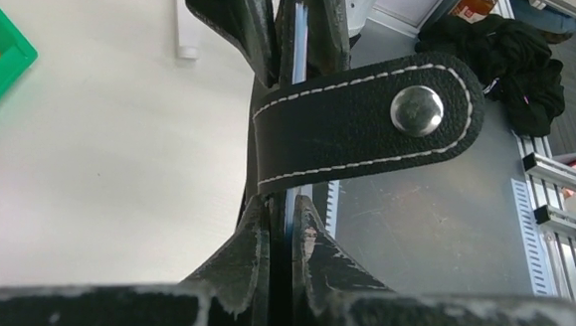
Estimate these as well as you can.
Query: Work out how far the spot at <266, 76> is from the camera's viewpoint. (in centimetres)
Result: 13.9 centimetres
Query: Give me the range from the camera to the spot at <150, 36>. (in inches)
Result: 24.7 inches
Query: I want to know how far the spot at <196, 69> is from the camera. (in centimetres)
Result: 62.9 centimetres
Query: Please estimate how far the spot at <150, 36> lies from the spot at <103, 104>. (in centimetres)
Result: 14.5 centimetres
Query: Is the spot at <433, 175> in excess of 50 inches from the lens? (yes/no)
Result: no
